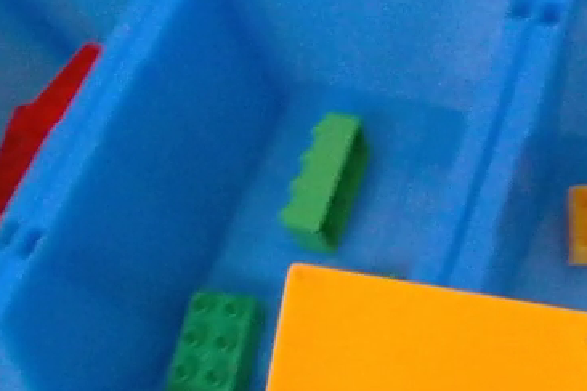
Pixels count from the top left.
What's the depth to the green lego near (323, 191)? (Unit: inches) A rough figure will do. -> 12 in.
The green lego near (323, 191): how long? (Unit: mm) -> 67 mm.
